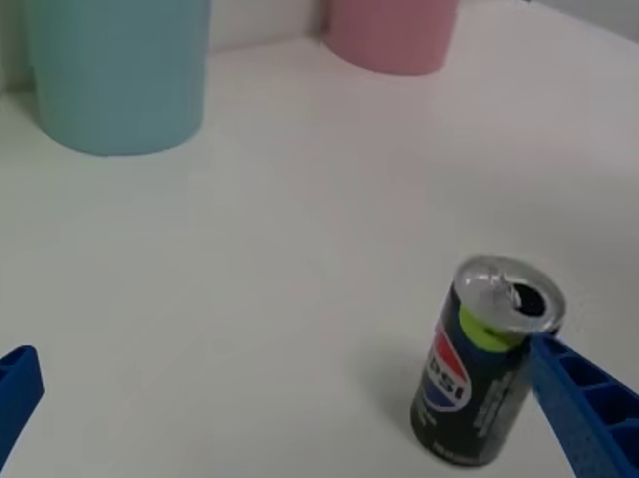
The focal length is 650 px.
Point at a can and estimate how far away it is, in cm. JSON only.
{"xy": [487, 367], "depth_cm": 30.1}
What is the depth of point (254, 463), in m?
0.333
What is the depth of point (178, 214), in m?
0.504
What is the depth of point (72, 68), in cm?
52.4
